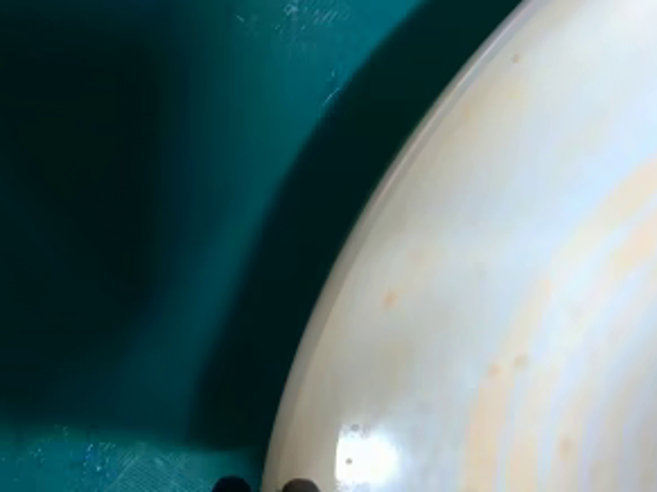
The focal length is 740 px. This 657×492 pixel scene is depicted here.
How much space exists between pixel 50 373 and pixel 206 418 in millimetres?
23

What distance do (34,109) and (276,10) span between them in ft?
0.105

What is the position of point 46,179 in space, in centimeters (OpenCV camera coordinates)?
(-3.6, -0.8, 9.0)

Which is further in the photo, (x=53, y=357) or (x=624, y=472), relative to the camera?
(x=624, y=472)

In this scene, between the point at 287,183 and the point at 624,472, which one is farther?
the point at 624,472

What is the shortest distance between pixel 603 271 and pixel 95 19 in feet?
0.253

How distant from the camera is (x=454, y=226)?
3.96 inches

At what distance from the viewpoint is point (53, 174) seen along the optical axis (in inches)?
3.53

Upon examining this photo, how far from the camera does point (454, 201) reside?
100mm

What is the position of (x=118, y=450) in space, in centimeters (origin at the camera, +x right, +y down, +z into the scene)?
(-3.0, 3.0, 10.3)

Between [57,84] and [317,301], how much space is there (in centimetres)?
4.5

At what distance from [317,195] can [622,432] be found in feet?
0.202

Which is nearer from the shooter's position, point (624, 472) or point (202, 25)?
point (202, 25)

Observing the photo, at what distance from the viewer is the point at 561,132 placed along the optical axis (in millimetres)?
100

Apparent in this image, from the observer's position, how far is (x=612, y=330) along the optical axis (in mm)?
112

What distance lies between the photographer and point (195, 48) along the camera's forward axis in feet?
0.294

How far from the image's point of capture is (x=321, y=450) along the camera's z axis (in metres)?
0.103

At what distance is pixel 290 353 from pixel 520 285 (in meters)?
0.034

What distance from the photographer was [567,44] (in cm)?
9.7

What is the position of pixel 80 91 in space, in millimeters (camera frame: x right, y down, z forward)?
(-30, -19, 88)

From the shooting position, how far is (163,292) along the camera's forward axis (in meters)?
0.098
